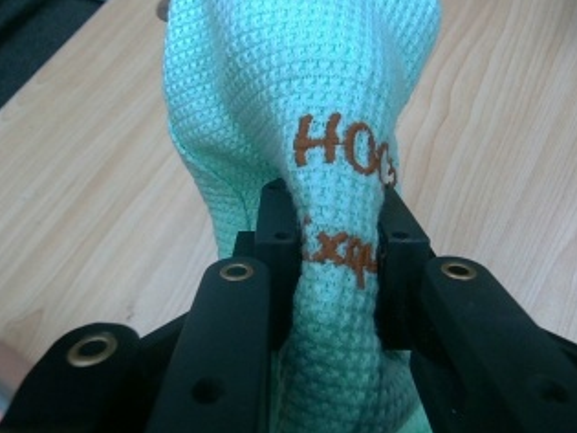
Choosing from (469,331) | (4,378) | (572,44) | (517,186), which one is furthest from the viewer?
(572,44)

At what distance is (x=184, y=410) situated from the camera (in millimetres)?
48

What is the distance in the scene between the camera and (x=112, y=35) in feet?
1.30

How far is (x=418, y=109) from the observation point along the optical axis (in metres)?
0.30

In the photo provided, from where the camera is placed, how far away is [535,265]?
24.2 cm

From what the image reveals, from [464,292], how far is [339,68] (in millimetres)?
52

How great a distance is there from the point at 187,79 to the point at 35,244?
259 mm

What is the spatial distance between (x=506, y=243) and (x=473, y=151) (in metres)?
0.07

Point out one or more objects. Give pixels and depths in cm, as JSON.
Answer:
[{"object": "teal cloth", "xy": [303, 114], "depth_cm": 8.5}]

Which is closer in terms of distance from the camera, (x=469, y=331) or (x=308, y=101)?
(x=469, y=331)

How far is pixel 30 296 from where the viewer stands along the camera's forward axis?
11.43 inches

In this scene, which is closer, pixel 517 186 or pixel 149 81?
pixel 517 186

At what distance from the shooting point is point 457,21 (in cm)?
33.6

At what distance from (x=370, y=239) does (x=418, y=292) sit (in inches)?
0.55

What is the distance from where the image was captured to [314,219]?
8.1 cm

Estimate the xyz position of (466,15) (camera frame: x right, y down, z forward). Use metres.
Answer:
(0.153, -0.173, 0.337)

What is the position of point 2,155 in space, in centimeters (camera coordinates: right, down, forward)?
(-25.1, -5.4, 35.3)

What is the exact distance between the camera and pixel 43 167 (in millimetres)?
339
